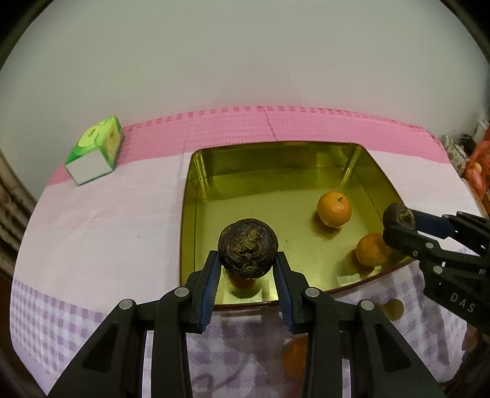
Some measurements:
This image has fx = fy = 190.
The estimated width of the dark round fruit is 3.7 cm.
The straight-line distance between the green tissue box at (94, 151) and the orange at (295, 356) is 37.8 cm.
